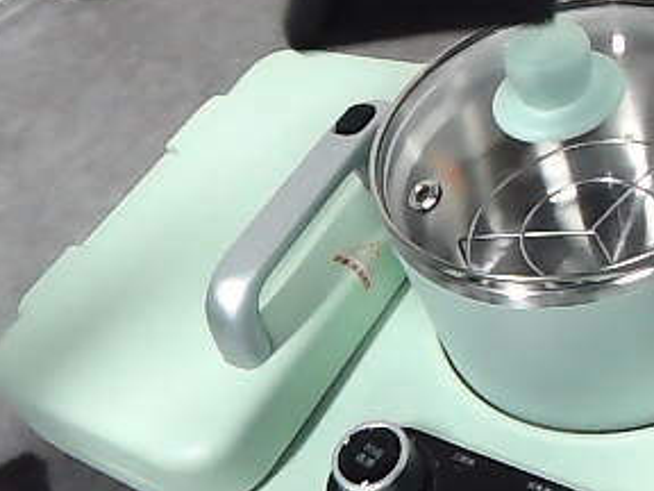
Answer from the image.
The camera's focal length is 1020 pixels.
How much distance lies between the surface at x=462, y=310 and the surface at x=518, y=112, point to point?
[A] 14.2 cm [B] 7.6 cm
B
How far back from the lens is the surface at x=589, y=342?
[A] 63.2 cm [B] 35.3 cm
B
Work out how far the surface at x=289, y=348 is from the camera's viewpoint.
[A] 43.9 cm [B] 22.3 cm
A
